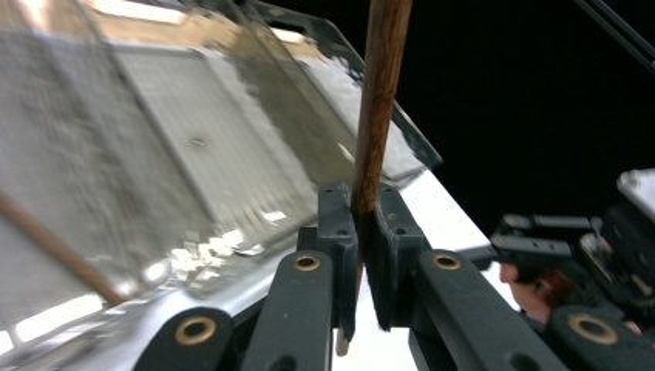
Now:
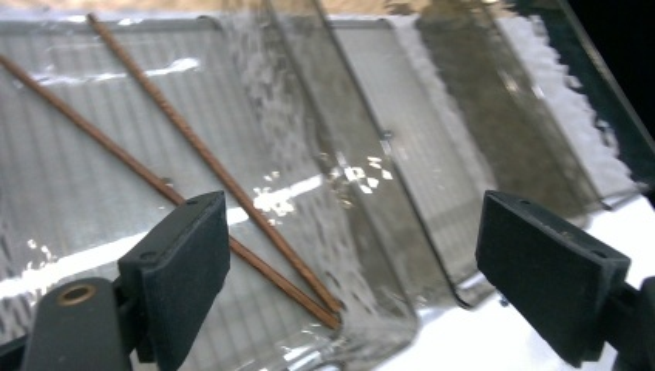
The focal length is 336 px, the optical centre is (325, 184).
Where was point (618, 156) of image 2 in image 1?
[409, 153]
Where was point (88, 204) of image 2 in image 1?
out of view
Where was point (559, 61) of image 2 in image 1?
[359, 85]
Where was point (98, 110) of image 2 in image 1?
out of view
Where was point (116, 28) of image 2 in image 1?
out of view
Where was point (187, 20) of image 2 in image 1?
out of view
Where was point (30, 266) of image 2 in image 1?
out of view
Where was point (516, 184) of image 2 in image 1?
[320, 173]
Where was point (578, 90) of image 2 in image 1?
hidden
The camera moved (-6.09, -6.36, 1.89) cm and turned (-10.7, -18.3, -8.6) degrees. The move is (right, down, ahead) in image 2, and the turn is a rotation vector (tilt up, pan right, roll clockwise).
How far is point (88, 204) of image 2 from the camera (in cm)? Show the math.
Match in image 1: out of view, so can't triangulate
Estimated depth ~ 18.5 cm
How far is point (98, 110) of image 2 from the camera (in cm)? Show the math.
Match in image 1: out of view, so can't triangulate
Estimated depth ~ 20.5 cm
